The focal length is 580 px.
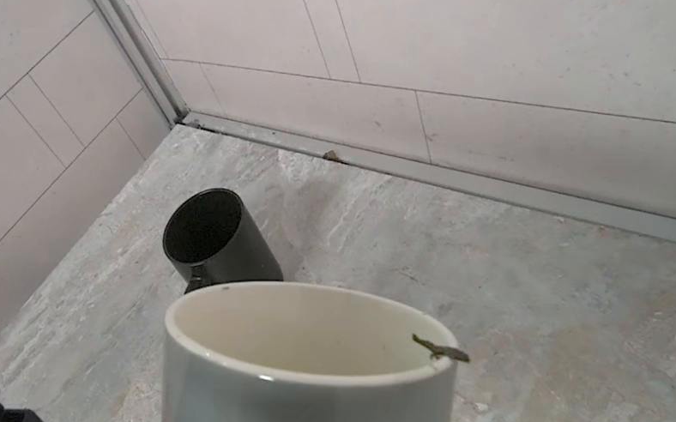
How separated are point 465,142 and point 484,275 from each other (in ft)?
0.443

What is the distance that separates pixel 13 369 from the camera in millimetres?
586

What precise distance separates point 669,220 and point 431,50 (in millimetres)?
221

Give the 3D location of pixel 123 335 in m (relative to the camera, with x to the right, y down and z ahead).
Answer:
(-0.225, 0.122, 0.570)

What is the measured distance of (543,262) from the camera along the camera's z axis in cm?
49.3

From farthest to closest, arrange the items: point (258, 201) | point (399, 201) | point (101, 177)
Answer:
point (101, 177) > point (258, 201) > point (399, 201)

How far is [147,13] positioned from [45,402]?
17.86 inches

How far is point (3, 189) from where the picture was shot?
2.172ft

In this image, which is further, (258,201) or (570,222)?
(258,201)

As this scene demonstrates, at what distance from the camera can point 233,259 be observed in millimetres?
476

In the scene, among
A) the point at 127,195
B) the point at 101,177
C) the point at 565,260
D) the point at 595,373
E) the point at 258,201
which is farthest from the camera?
the point at 101,177

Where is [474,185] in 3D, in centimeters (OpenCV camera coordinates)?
(12.0, -2.0, 56.4)

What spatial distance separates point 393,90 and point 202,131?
0.289m

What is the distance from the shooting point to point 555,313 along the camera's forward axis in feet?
1.521

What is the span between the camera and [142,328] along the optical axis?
569 mm

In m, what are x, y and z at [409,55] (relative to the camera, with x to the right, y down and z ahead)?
(0.059, -0.128, 0.535)

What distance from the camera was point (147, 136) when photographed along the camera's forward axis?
815 mm

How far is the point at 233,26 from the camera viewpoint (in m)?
0.637

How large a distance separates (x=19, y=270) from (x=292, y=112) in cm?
40.3

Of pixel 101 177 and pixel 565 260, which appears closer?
pixel 565 260

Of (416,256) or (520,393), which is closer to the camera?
(520,393)

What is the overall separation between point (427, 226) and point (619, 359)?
18.0 centimetres

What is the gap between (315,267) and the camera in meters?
0.555
